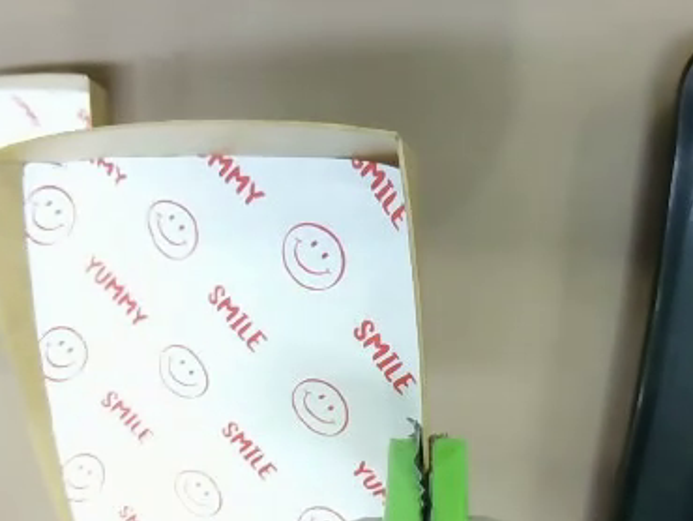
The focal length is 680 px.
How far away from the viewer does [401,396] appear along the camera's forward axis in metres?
0.156

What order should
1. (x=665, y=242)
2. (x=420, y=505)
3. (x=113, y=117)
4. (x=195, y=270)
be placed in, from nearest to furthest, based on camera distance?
1. (x=420, y=505)
2. (x=195, y=270)
3. (x=665, y=242)
4. (x=113, y=117)

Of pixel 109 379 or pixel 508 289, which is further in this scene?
pixel 508 289

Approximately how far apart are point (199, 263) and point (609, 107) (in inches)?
8.28

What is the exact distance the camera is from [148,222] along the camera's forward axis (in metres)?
0.163

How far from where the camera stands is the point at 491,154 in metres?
0.303

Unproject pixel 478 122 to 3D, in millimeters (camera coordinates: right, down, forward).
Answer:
(59, -63, 300)

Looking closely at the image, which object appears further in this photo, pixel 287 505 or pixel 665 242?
pixel 665 242

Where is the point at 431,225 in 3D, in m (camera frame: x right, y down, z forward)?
(0.040, -0.016, 0.316)

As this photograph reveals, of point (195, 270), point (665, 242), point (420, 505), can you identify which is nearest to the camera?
point (420, 505)

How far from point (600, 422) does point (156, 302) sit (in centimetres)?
24.8

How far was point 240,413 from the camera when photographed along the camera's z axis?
170mm

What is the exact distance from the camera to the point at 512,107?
0.296 m

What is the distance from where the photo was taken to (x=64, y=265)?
17.5cm

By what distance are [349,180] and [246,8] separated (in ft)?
0.651

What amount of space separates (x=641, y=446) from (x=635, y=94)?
0.176m

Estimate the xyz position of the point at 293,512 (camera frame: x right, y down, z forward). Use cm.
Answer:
(-1.5, 6.8, 17.5)

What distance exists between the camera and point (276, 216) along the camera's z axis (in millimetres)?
153

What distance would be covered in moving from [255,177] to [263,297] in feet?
0.093

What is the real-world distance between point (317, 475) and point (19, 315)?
3.82 inches

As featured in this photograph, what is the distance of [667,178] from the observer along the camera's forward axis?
28.9cm

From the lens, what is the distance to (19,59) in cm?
34.0

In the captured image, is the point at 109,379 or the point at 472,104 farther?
the point at 472,104
